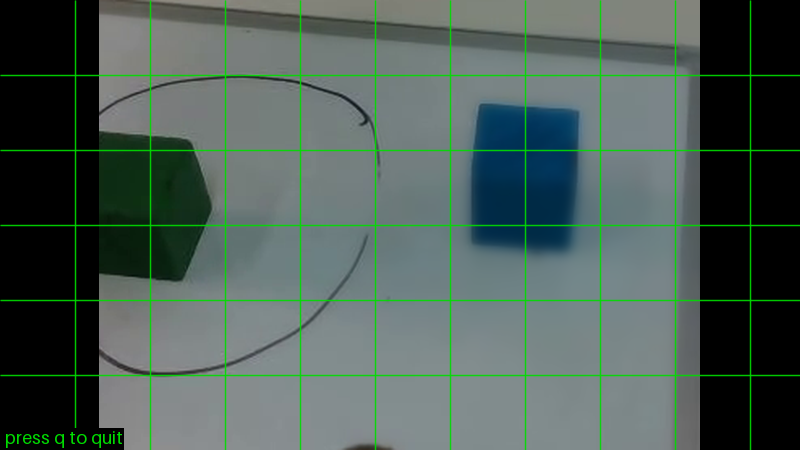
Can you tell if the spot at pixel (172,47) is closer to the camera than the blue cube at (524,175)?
No

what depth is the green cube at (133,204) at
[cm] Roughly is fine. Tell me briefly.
Around 45 cm.

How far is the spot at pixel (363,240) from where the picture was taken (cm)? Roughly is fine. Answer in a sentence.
I'd estimate 49 cm.

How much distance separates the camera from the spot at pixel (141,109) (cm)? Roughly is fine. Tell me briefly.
Estimated at 57 cm.

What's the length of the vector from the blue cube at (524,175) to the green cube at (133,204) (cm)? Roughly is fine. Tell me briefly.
About 18 cm.

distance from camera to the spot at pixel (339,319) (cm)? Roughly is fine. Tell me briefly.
About 46 cm.

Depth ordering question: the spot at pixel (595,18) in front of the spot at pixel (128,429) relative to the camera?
No

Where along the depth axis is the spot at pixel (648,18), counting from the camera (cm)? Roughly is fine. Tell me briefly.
About 60 cm from the camera.

